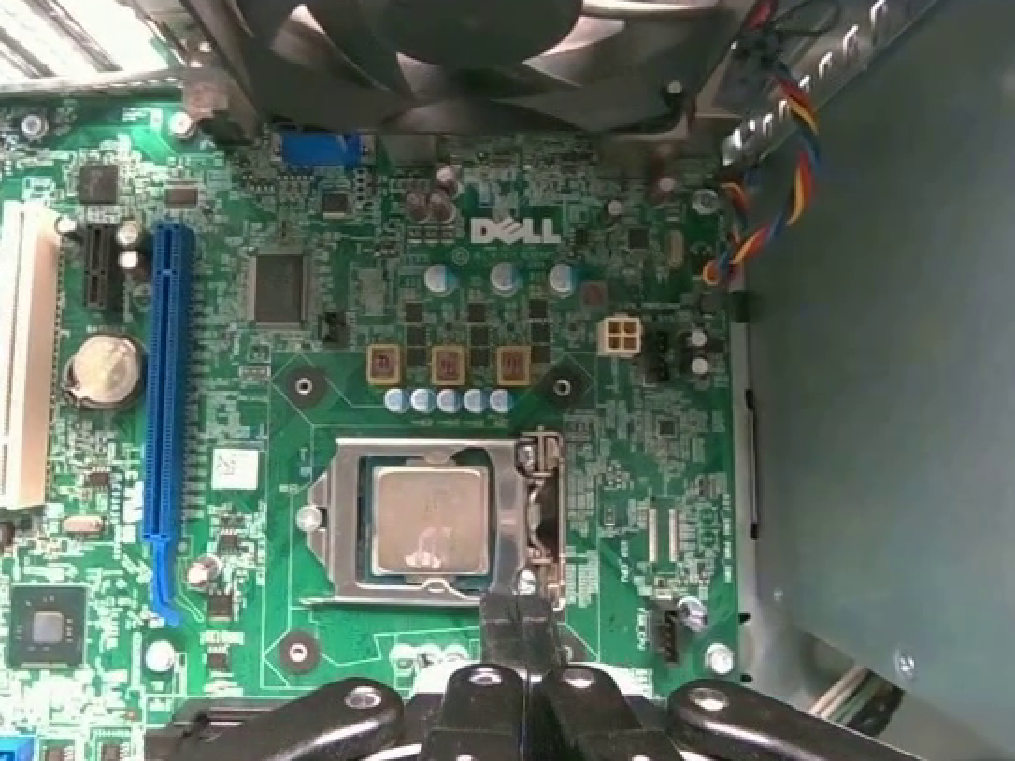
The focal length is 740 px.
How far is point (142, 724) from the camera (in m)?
0.20
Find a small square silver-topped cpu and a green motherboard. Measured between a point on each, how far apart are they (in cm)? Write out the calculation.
Small square silver-topped cpu: at (430, 530), depth ≈ 19.5 cm
Green motherboard: at (457, 328), depth ≈ 20.6 cm
Gap in the image plane ≈ 5.4 cm
Depth gap = 20.6 - 19.5 = 1.1 cm
Distance = √(gap in the image plane² + depth gap²) = √(5.4² + 1.1²) = 5.5 cm
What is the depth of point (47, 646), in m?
0.20
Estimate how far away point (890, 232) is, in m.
0.14
